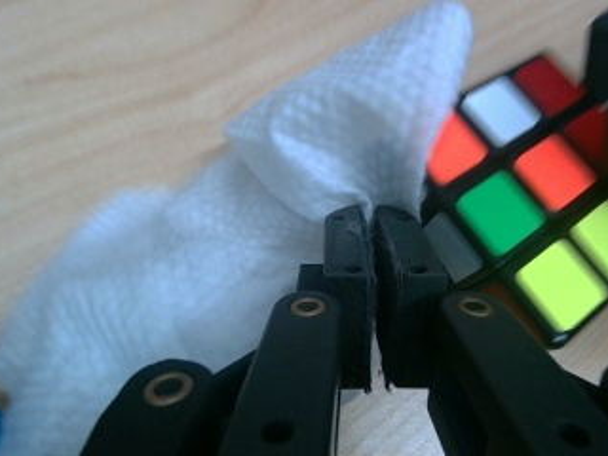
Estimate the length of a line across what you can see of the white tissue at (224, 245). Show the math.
Real size ≈ 13.8 cm
Opposite edges: (6, 391), (457, 90)
Size in pixels = √((457 − 6)² + (391 − 90)²) = 542 px
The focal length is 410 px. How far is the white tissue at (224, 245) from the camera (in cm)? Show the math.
Distance = focal length × real size / size in pixels = 410 × 13.8 / 542 = 10.4 cm
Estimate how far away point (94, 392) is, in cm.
10.3
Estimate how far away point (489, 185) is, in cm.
9.0
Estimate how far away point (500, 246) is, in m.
0.084
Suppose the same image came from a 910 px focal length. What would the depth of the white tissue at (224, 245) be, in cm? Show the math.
Distance = focal length × real size / size in pixels = 910 × 13.8 / 542 = 23.2 cm
